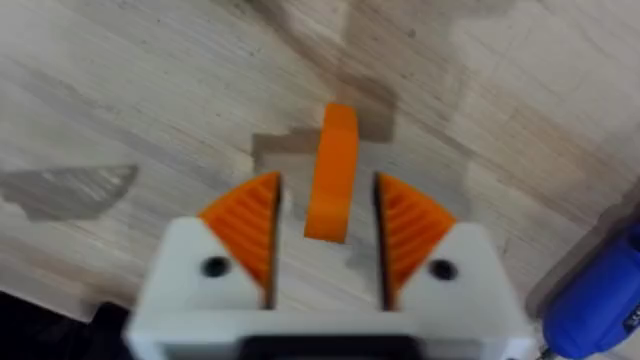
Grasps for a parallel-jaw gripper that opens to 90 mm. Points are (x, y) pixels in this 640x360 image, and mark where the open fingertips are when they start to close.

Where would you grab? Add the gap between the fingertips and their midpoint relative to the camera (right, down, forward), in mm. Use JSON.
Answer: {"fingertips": [[292, 167], [372, 180]], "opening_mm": 42, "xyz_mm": [4, 0, 190]}

